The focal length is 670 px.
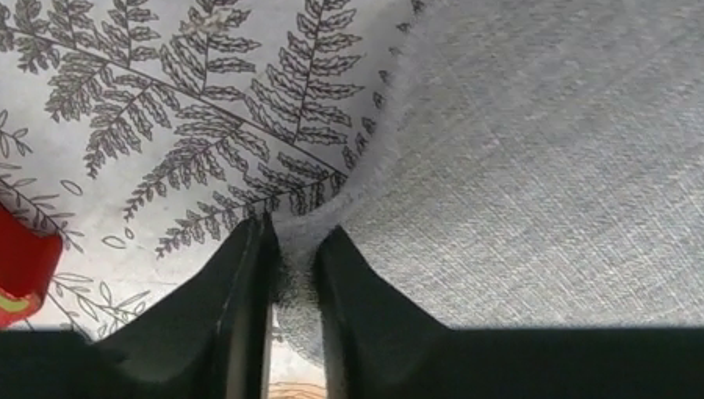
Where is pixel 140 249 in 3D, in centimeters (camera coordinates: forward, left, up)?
(15.0, 4.8, -1.1)

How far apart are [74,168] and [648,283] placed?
0.136 metres

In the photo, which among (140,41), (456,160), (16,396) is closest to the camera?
(16,396)

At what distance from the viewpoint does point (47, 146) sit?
131mm

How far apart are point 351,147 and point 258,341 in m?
0.049

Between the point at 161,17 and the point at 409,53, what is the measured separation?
0.047 meters

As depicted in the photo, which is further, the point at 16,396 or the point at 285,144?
the point at 285,144

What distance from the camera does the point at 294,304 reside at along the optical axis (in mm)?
161

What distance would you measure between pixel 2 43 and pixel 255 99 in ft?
0.157

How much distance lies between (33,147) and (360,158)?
0.067 meters

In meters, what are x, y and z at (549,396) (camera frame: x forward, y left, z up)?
(0.034, -0.009, -0.009)

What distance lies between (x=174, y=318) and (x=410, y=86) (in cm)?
6.7

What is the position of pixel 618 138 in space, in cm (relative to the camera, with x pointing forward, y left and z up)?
(14.3, -5.5, 1.3)

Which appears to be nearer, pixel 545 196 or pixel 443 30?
pixel 443 30

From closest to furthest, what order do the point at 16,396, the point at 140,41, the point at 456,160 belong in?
the point at 16,396 < the point at 140,41 < the point at 456,160

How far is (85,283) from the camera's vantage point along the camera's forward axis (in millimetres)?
155

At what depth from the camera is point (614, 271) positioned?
167mm

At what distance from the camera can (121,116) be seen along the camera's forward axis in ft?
0.423

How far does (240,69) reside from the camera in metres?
0.126

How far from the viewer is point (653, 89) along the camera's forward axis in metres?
0.136

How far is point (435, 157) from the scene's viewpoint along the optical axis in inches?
5.57

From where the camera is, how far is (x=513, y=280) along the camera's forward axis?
165 millimetres

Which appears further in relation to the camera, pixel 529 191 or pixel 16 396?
pixel 529 191
